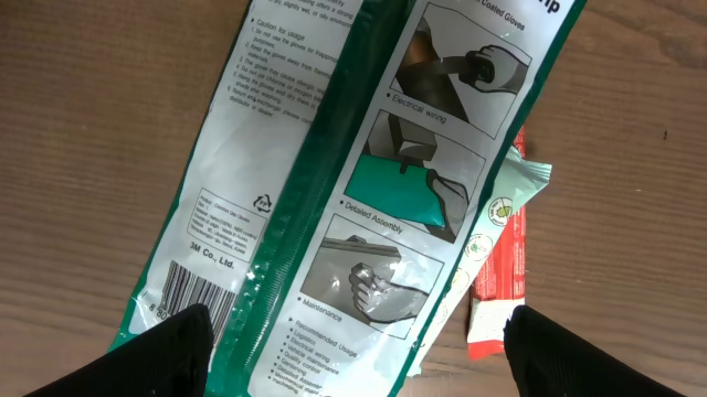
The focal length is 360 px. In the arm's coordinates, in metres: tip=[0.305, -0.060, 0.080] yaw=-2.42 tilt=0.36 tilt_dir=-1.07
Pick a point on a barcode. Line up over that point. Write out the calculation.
Barcode: pixel (199, 292)
Where the gripper would land: (342, 264)
Gap right in the image ~ -0.065 m
Gap up in the image ~ -0.016 m
Image right, in the arm's axes = (cos(yaw), sin(yaw)) = (cos(-2.42), sin(-2.42)) = (-0.751, -0.661)
Image up, in the arm's axes = (-sin(yaw), cos(yaw)) = (0.661, -0.751)
Move = gap right * image right + gap up * image up = -0.065 * (-0.751, -0.661) + (-0.016) * (0.661, -0.751) = (0.038, 0.055) m
Goal = tip + move = (0.305, -0.060) + (0.038, 0.055) = (0.343, -0.005) m
Distance to move = sqrt(0.038**2 + 0.055**2) = 0.067 m
Lined up before moving (within 0.02 m)? 0.067 >= 0.02, so no
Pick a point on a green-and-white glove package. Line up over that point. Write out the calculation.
Green-and-white glove package: pixel (365, 199)
Where the gripper would land: (342, 264)
Gap right in the image ~ 0.009 m
Gap up in the image ~ 0.028 m
Image right, in the arm's axes = (cos(yaw), sin(yaw)) = (cos(-2.42), sin(-2.42)) = (-0.751, -0.661)
Image up, in the arm's axes = (-sin(yaw), cos(yaw)) = (0.661, -0.751)
Move = gap right * image right + gap up * image up = 0.009 * (-0.751, -0.661) + 0.028 * (0.661, -0.751) = (0.012, -0.027) m
Goal = tip + move = (0.305, -0.060) + (0.012, -0.027) = (0.317, -0.087) m
Distance to move = sqrt(0.012**2 + (-0.027)**2) = 0.030 m
Lined up before moving (within 0.02 m)? 0.030 >= 0.02, so no
